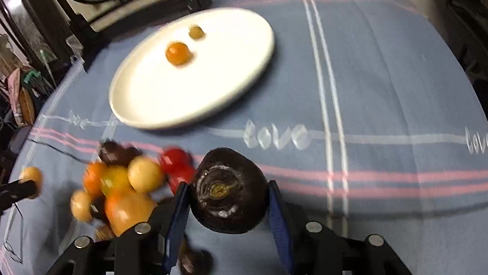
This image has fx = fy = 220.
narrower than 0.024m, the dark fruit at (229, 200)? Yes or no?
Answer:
no
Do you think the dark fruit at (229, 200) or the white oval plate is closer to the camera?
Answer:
dark fruit
